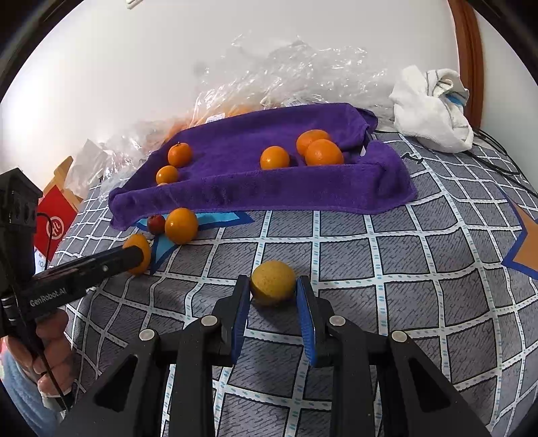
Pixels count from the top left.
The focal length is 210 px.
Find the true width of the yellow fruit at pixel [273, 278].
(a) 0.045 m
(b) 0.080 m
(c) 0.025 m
c

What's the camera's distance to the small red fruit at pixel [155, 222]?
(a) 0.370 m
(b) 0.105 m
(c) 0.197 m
c

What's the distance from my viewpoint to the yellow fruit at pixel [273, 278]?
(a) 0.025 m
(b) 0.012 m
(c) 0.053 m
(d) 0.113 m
d

